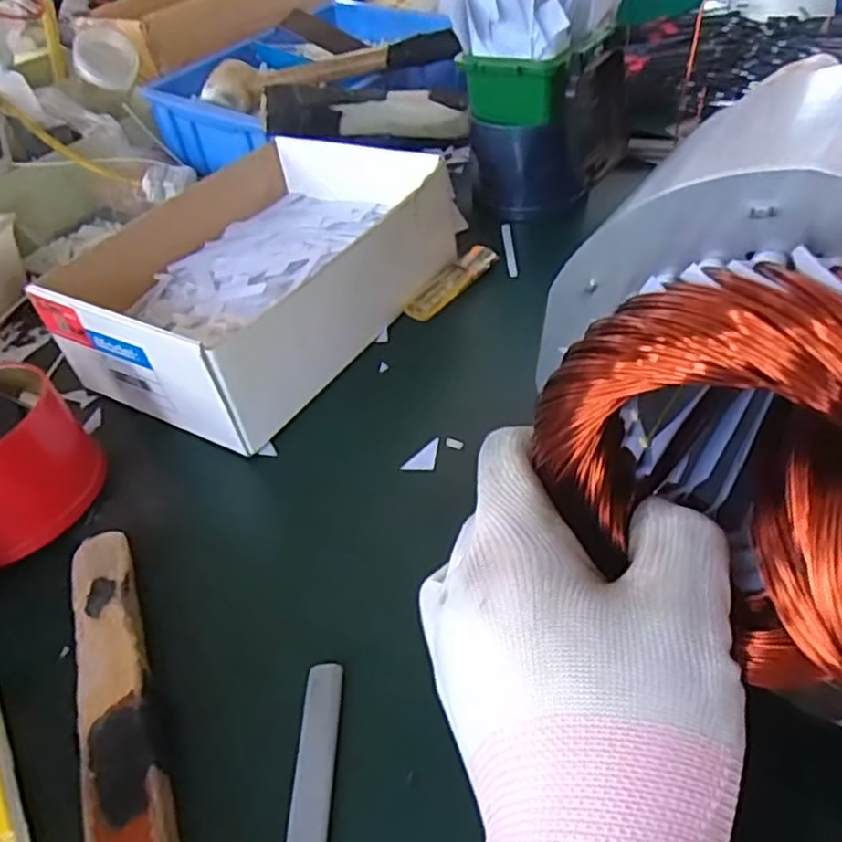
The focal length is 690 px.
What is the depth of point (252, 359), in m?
0.436
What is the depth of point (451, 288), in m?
0.484
